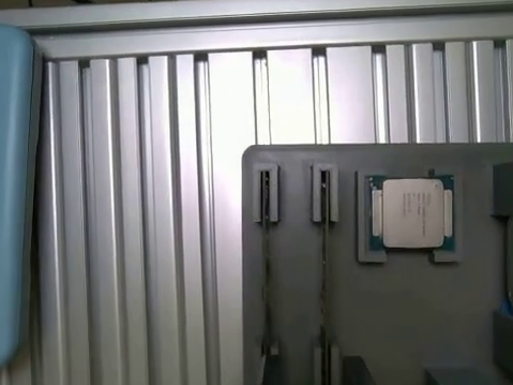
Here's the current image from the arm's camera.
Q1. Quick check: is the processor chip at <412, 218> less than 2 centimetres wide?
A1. no

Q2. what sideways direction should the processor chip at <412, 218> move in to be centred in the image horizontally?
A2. left

